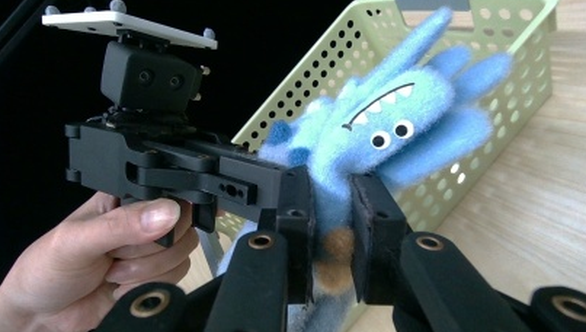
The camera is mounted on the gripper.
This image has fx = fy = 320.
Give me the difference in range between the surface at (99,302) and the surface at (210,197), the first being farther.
Around 0.041 m, I think.
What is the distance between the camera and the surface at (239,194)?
0.130 m, roughly.
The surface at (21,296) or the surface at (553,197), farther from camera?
The surface at (553,197), it's more distant.
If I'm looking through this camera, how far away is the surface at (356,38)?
0.366 m from the camera.
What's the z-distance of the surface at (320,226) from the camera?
About 0.087 m.
